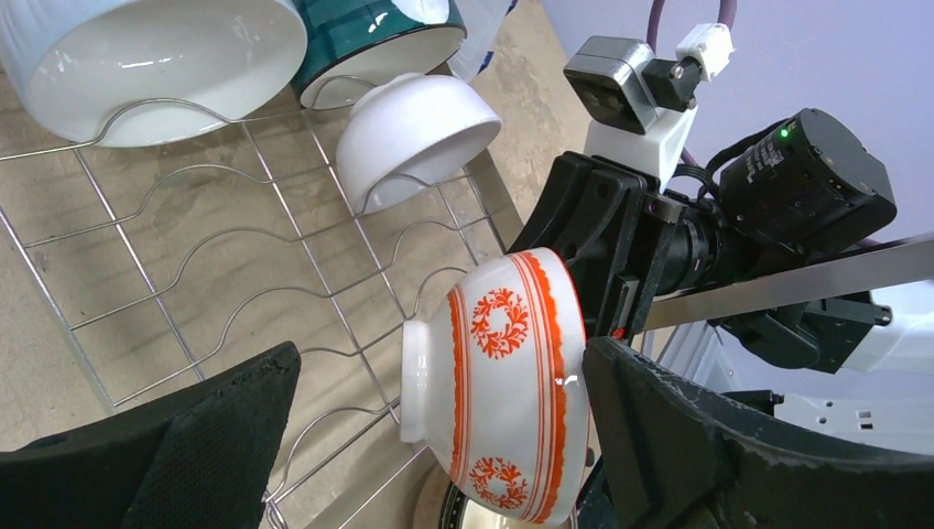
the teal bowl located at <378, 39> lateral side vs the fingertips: left
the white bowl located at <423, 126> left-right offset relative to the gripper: left by 0.02m
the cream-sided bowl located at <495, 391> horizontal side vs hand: right
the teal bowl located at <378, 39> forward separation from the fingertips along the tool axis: 0.18m
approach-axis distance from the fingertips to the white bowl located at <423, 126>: 0.15m
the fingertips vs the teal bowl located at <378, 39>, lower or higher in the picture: lower
